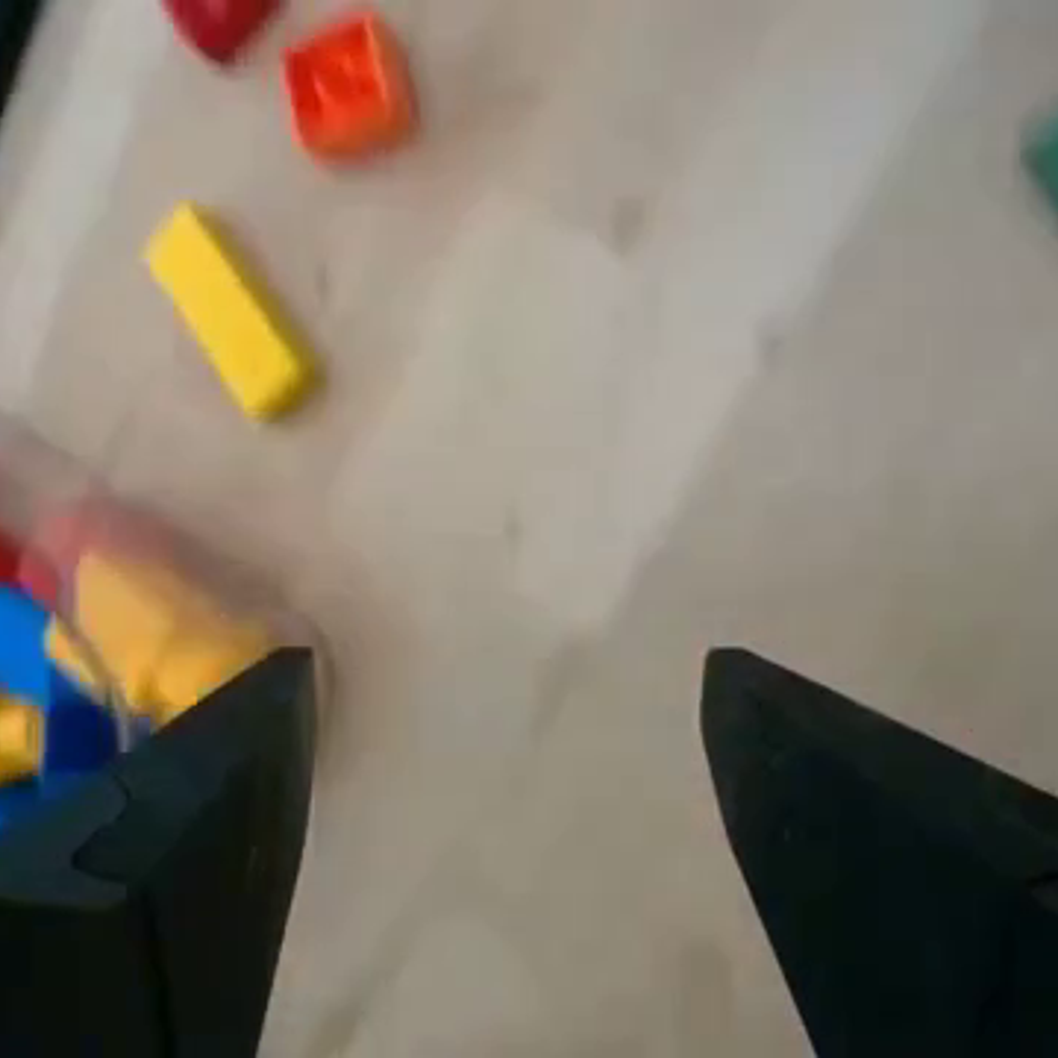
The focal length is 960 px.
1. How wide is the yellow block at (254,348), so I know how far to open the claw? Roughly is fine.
0.03 m
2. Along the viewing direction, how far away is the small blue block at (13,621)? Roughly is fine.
0.31 m
